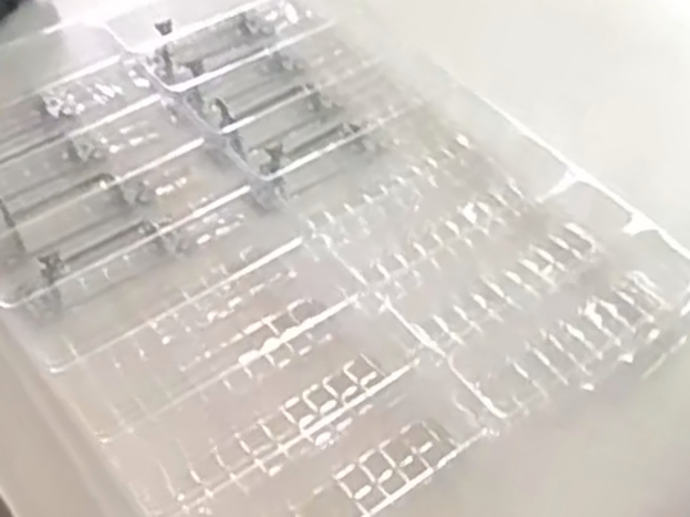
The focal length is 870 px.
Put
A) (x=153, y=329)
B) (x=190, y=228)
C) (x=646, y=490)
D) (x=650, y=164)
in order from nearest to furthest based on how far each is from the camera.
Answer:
(x=646, y=490) → (x=153, y=329) → (x=190, y=228) → (x=650, y=164)

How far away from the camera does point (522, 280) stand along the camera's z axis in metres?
0.518

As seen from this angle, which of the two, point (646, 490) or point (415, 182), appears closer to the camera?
point (646, 490)

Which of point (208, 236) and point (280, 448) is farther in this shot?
point (208, 236)

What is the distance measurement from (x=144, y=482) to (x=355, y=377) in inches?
4.91

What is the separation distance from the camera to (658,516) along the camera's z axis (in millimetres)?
420

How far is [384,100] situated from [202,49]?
0.473ft

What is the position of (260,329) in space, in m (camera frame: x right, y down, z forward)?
(-0.048, 0.041, 0.489)

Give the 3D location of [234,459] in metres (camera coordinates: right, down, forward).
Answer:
(-0.057, 0.104, 0.438)

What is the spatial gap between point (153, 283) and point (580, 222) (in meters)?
0.266

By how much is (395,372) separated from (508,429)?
67 millimetres

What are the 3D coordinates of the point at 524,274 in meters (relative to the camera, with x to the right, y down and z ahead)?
(0.106, 0.010, 0.521)

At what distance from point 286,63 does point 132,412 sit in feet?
0.982

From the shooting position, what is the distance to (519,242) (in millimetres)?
534

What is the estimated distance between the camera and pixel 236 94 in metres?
0.613

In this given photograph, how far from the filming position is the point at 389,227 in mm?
539

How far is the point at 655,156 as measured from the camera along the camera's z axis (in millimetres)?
603

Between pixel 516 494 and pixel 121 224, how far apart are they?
286mm

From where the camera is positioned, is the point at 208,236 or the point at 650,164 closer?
the point at 208,236

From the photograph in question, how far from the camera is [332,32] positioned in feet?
2.102

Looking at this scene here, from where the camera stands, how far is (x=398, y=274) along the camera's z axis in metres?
0.518

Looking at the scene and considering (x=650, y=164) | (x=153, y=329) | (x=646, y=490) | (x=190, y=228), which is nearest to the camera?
(x=646, y=490)

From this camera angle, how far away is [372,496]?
0.428 m
